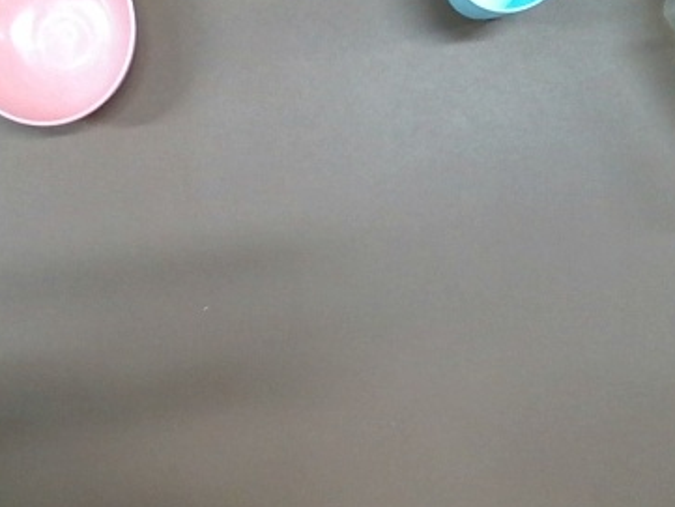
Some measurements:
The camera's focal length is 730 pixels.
The distance between the lens and pixel (479, 266) is 57 centimetres.
In this image, the depth of pixel (597, 388) is roughly 59 centimetres.
Measured from the camera, pixel (47, 317) is 58 centimetres away.
The camera's distance to pixel (249, 272) comes out to 57 centimetres.
